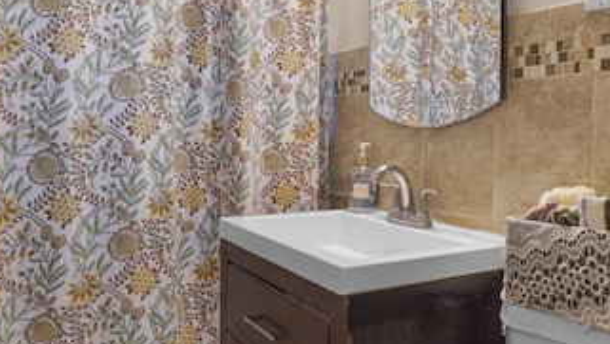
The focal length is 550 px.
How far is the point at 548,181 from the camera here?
4.25 feet

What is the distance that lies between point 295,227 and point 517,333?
2.73ft

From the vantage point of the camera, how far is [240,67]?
6.22ft

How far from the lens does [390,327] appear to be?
1.15 metres

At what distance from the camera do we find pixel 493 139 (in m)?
1.45

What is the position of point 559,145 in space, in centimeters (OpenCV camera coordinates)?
(59, -6, 127)

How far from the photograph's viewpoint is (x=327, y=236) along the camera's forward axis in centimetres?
180

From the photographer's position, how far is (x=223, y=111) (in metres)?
1.93

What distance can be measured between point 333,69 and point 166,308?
1.07 m

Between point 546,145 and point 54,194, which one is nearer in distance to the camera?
point 546,145

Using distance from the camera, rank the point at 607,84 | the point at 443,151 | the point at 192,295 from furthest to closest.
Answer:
the point at 192,295 > the point at 443,151 > the point at 607,84

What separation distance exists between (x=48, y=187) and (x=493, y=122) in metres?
1.32

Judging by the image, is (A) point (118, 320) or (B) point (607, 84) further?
(A) point (118, 320)

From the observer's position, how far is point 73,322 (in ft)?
5.72

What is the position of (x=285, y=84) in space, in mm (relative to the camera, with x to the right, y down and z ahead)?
(-69, -322, 2003)

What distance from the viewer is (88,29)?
1.70 m

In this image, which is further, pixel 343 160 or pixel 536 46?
pixel 343 160

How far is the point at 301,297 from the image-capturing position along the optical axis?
1254 mm

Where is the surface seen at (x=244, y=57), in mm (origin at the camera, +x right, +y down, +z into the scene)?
(-211, -398, 1898)

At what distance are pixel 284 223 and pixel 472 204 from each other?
0.57 meters

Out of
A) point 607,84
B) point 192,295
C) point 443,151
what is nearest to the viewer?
point 607,84

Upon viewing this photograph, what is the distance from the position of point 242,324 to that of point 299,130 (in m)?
0.77

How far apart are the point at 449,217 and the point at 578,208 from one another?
25.2 inches
